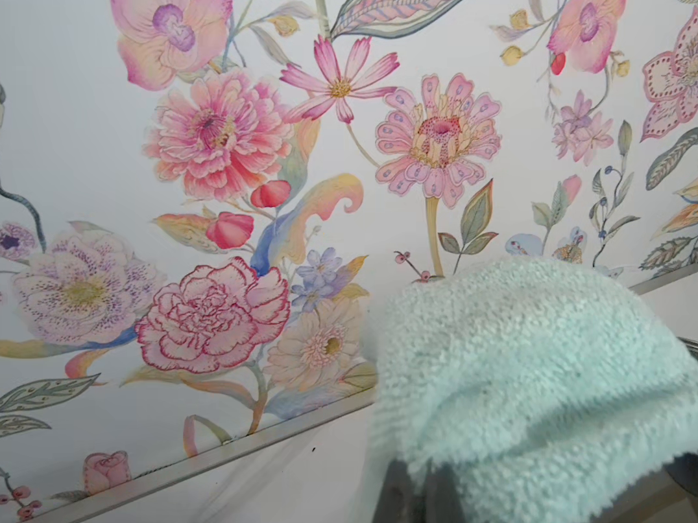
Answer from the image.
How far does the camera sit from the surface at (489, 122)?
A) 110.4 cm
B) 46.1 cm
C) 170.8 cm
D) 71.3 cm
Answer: B
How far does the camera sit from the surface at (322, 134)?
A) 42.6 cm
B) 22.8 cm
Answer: A
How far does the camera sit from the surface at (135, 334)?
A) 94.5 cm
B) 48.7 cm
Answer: B
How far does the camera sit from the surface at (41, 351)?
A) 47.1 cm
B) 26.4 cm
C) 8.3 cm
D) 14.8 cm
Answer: A
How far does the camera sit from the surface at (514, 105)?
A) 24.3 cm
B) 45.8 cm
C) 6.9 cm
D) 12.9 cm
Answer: B
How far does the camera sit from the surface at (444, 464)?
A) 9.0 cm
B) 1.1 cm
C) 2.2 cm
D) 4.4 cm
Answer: A
